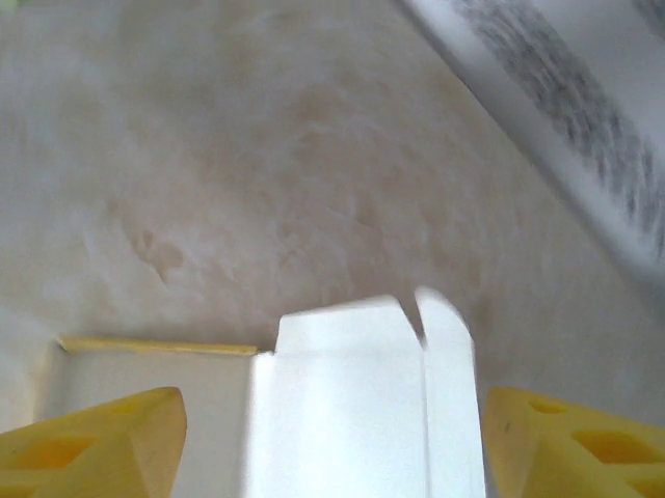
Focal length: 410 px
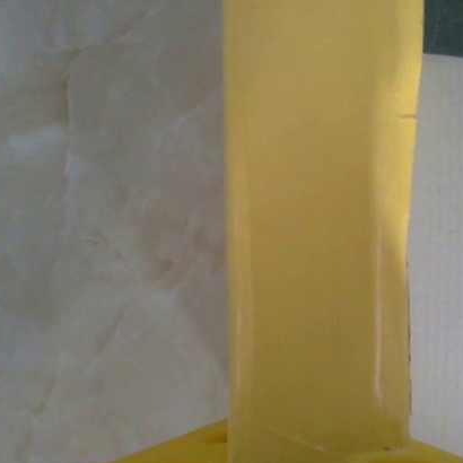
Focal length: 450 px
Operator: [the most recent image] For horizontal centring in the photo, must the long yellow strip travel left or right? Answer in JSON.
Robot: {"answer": "left"}
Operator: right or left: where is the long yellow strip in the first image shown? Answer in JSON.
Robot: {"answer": "left"}
